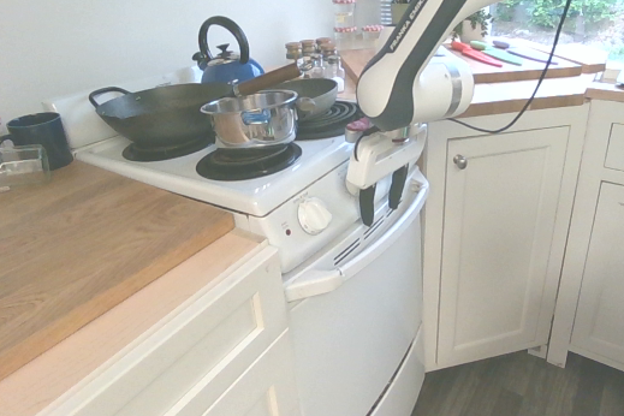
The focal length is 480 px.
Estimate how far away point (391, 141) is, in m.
0.791
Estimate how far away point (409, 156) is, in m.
0.864
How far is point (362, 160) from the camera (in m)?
0.748
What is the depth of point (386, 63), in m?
0.619
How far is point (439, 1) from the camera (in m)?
0.553
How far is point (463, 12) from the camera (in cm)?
55.1
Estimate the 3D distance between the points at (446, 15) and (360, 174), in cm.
29.9
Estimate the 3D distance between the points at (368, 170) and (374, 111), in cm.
14.8
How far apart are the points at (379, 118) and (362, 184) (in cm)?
15.9
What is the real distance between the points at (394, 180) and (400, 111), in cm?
29.4
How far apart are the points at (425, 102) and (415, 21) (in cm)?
11.2
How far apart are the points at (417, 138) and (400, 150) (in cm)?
5.9
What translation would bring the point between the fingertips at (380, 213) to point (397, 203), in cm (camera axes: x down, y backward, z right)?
-1.6, -2.0, 3.3
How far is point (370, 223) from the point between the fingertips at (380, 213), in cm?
4.9
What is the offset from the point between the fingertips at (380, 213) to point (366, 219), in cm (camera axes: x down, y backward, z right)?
0.5, 4.1, -2.8
